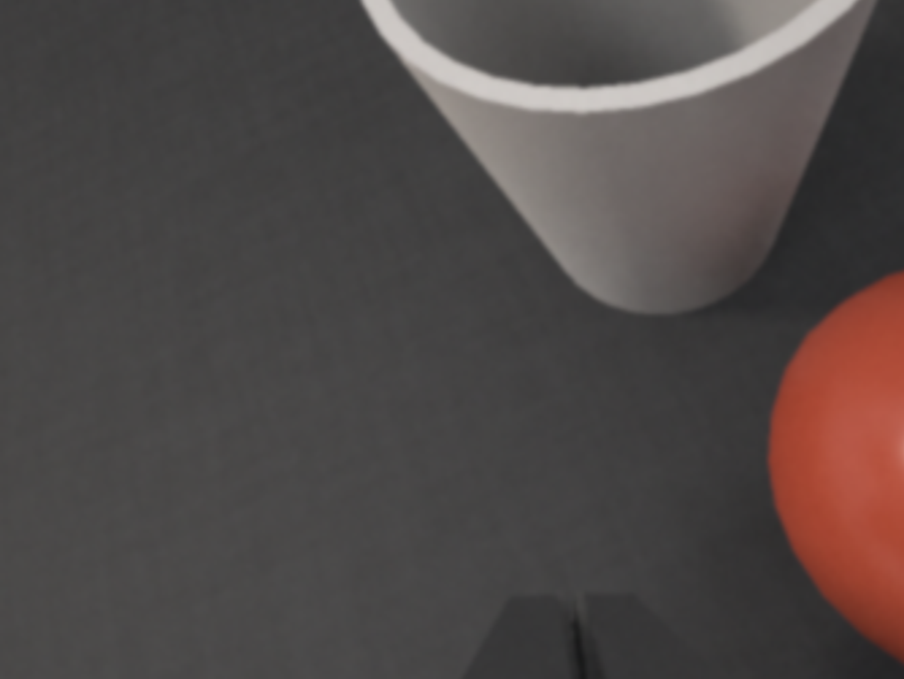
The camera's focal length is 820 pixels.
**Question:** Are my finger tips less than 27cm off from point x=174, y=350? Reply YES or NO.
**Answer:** YES.

